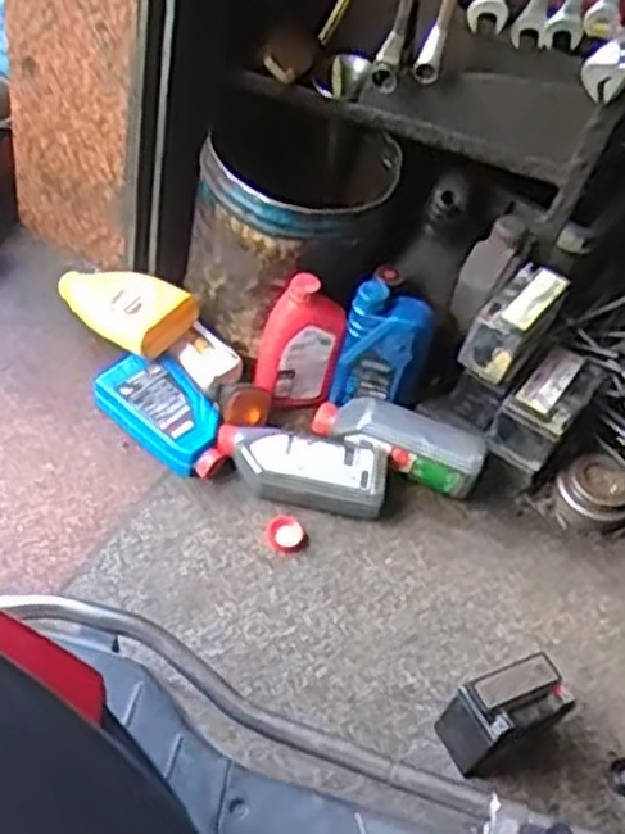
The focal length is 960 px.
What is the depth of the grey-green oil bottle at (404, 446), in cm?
137.2
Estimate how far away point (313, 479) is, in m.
1.302
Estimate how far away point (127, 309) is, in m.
1.466
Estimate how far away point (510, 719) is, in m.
1.075
